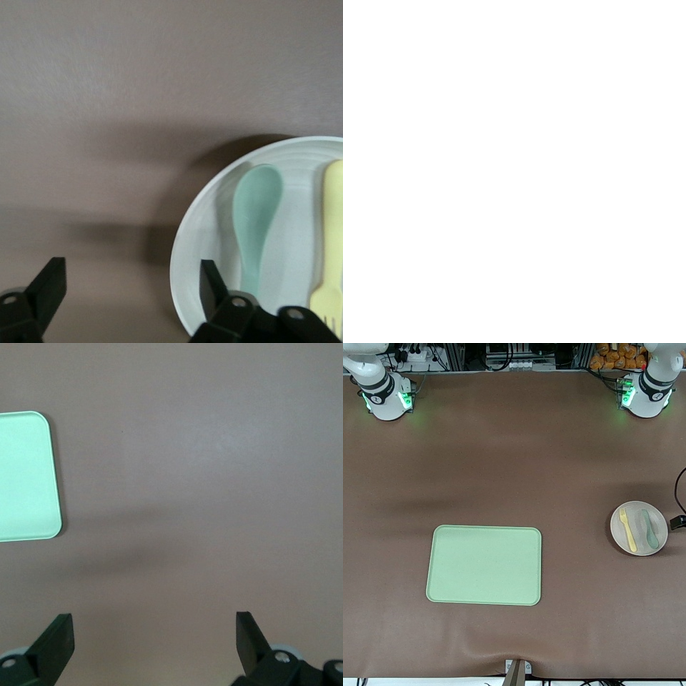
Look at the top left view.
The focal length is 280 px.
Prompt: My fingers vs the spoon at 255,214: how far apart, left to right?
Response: It comes to 9.1 cm right.

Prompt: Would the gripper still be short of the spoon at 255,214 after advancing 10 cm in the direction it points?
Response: no

